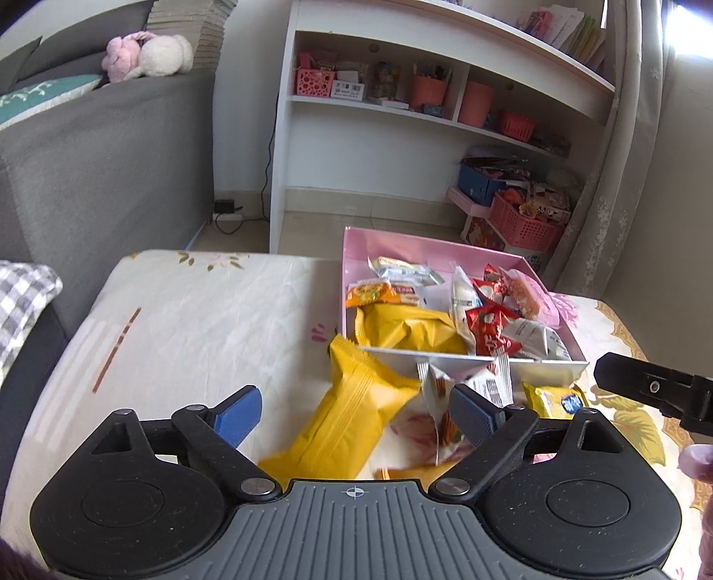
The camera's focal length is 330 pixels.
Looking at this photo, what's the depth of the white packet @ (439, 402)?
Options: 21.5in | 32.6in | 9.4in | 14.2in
9.4in

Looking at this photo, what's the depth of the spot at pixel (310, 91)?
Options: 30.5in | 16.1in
30.5in

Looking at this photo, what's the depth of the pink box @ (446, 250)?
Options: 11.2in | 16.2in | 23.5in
16.2in

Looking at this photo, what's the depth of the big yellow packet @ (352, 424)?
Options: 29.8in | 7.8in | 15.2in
7.8in

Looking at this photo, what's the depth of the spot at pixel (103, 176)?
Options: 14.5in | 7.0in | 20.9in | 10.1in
14.5in

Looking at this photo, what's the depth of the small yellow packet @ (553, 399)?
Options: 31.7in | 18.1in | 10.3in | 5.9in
10.3in

